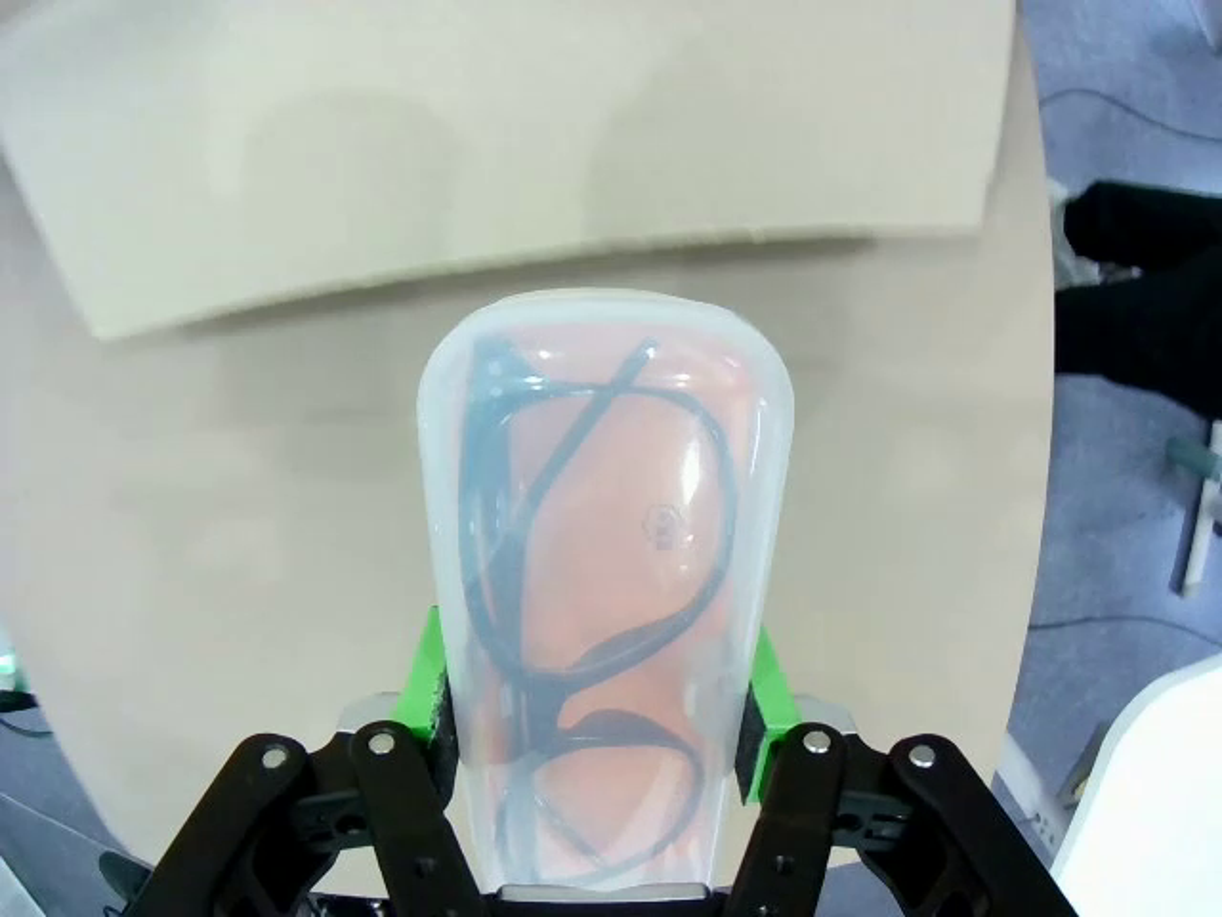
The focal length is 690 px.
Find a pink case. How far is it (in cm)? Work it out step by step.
Position in the image: (602, 480)
Edge pixels: (436, 590), (764, 590)
Apparent size = 764 − 436 = 328 px
Physical size ≈ 5.6 cm
Depth = focal length × physical size / apparent size = 690 × 5.6 / 328 = 11.8 cm
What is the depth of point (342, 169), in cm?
18.7
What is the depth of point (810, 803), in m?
0.085
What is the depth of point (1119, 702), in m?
1.368
